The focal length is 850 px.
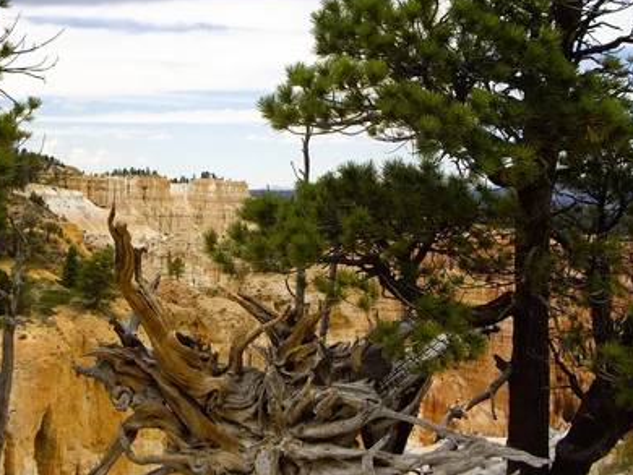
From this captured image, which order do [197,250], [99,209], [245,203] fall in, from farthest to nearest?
[99,209] > [197,250] > [245,203]

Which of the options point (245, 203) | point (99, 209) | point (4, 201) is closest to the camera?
point (4, 201)

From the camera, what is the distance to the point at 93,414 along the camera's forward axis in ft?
89.6

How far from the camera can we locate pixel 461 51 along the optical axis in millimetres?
8023

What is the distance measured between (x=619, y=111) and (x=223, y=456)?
5336mm

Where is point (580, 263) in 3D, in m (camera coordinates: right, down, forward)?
(2.56, 0.25, 8.33)

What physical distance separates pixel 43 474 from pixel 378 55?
20892 millimetres

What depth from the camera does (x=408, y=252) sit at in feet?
28.7

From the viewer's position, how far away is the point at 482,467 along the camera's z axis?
9.65m

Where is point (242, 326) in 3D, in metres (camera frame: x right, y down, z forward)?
(-2.87, 3.46, 33.46)

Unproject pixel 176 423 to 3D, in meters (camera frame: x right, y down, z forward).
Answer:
(-1.61, 2.13, 9.90)

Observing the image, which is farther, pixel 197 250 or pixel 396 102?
pixel 197 250

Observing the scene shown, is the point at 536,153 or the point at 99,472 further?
the point at 99,472

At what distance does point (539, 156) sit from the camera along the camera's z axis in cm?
831

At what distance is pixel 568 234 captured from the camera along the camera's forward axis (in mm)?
8670

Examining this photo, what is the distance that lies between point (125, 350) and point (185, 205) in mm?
67636

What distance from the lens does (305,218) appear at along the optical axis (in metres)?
8.03

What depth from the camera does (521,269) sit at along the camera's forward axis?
879cm

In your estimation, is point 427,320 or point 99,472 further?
point 99,472

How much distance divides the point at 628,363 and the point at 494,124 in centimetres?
247

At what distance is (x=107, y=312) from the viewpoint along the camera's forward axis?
2896 cm

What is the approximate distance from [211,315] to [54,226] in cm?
935

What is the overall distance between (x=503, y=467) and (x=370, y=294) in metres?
3.59
